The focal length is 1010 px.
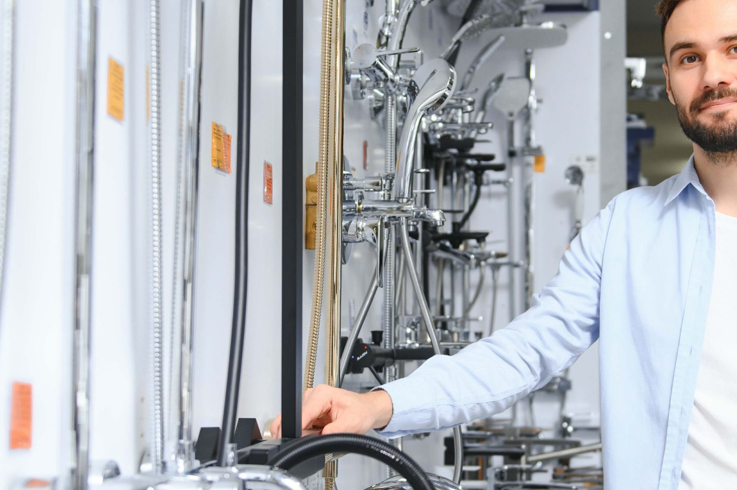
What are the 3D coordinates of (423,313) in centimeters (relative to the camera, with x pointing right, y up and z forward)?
(12, -16, 227)

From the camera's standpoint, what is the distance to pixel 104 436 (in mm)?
977

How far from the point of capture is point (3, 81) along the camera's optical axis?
0.72m

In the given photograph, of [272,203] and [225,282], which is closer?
[225,282]

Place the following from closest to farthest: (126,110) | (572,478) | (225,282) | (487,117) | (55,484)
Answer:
1. (55,484)
2. (126,110)
3. (225,282)
4. (572,478)
5. (487,117)

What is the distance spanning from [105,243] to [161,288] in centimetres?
12

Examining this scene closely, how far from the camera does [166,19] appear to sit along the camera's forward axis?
115 cm

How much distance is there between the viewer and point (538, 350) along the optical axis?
4.66ft

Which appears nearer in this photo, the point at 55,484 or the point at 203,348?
the point at 55,484

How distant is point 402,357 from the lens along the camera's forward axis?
1.96 m

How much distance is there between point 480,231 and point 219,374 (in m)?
2.29

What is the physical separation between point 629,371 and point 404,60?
0.89m

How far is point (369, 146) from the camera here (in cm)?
239

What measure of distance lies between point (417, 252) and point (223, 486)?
1.98 metres

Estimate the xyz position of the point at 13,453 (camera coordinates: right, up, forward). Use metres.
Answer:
(-0.28, -0.17, 0.82)

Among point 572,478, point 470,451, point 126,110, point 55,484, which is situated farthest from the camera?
point 572,478

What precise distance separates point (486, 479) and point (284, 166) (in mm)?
1958

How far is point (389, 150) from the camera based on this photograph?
2001mm

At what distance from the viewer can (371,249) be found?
7.79 feet

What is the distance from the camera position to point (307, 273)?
1.76m

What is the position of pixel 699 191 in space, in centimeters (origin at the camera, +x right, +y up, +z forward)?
(45, 7, 135)

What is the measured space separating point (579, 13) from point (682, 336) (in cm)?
316

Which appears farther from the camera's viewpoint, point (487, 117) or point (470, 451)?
point (487, 117)
